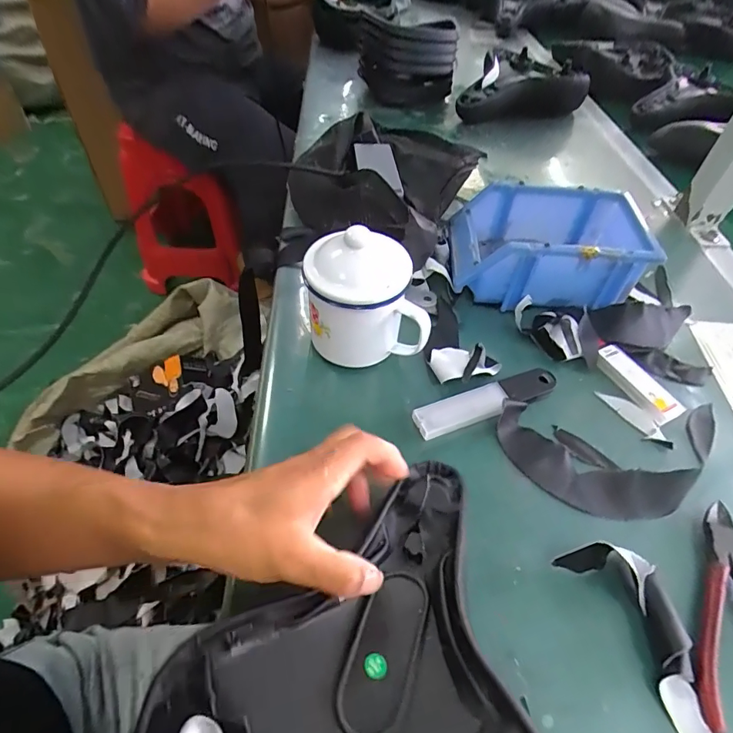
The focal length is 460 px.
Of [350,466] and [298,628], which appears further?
[350,466]

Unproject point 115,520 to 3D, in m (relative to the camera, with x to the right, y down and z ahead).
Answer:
(-0.124, 0.076, 0.226)

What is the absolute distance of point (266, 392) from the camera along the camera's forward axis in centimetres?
39.5

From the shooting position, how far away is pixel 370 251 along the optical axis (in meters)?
0.341

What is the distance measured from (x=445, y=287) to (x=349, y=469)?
0.897 feet

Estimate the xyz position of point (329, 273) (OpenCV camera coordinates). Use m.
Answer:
(-0.029, -0.073, 0.362)

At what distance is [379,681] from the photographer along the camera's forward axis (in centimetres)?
21.6

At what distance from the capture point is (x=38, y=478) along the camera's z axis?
0.251 meters

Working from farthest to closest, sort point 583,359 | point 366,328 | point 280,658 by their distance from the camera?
point 583,359, point 366,328, point 280,658

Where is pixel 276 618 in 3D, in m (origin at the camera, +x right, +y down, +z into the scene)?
(-0.045, 0.124, 0.225)

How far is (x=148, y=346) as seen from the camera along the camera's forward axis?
875 mm

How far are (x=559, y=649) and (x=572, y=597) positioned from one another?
33mm

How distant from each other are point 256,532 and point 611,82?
1.077 m

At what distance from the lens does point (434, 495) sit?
294mm

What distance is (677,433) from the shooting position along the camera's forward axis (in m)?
0.376

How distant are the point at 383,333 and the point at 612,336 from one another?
8.73 inches

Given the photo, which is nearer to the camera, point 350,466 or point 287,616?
point 287,616

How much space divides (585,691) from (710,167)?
0.586 m

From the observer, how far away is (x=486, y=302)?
1.528 ft

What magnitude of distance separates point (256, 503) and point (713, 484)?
33.4cm

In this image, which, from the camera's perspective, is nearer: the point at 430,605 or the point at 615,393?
the point at 430,605

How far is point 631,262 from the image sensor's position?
41.5 cm

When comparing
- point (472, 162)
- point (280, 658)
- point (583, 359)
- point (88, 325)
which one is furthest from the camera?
point (88, 325)
